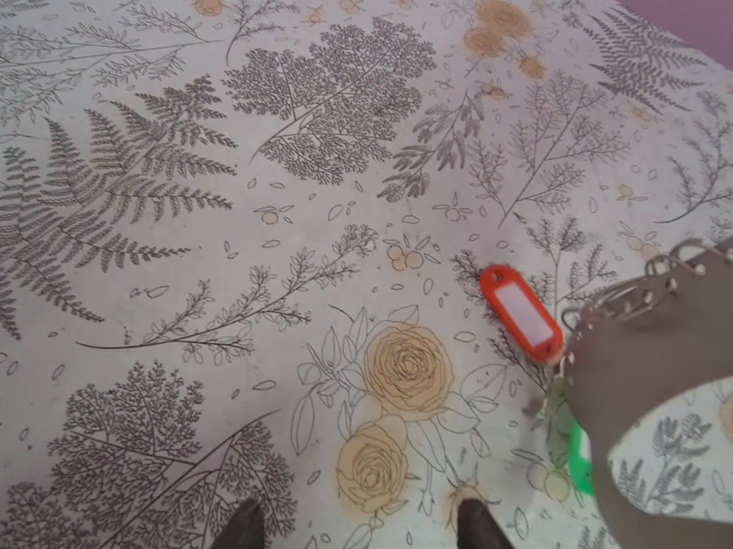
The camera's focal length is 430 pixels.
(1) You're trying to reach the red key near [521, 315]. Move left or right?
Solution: Right, I think.
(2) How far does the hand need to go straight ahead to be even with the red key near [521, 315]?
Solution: 11.0 cm from the fingertips.
